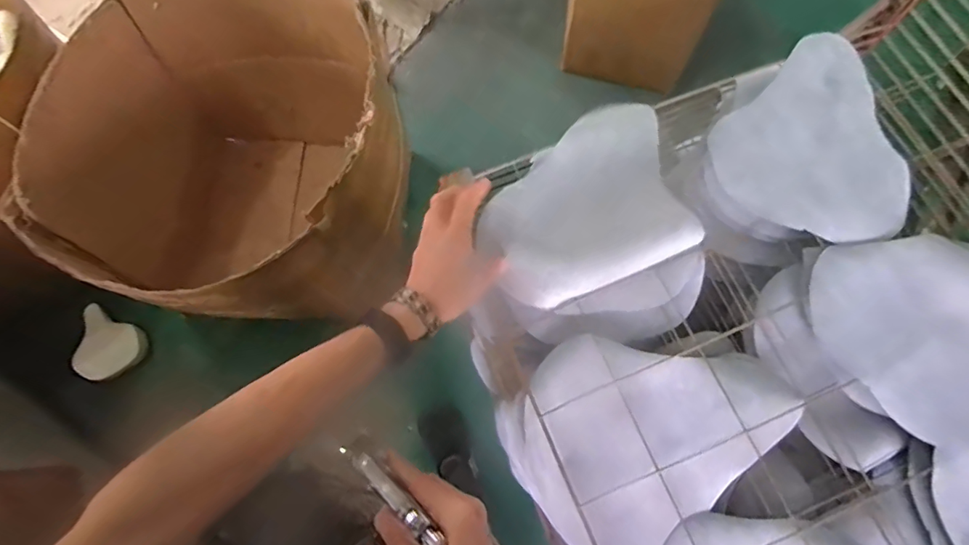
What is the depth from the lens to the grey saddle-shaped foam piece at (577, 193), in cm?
56.9
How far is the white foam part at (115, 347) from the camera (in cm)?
145.2
